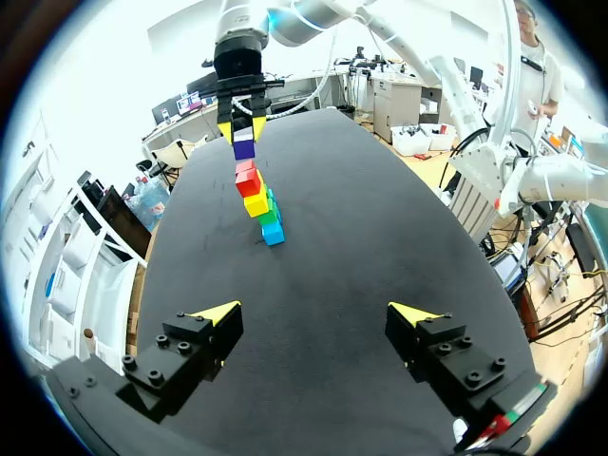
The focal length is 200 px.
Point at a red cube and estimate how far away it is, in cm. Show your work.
Location: (248, 180)
Opposite edges: (236, 187), (259, 179)
Span in the image = √((259 - 236)² + (187 - 179)²) = 24 px
Physical span ≈ 3.6 cm
Depth = focal length × physical span / span in the image = 200 × 3.6 / 24 = 30.0 cm
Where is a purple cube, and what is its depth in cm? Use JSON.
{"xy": [243, 142], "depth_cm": 25.7}
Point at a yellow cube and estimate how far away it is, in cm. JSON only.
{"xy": [256, 204], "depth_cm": 29.8}
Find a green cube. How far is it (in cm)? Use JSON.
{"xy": [271, 218], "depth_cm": 32.8}
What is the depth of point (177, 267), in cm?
34.4
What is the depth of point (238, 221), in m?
0.399
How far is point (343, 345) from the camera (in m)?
0.230
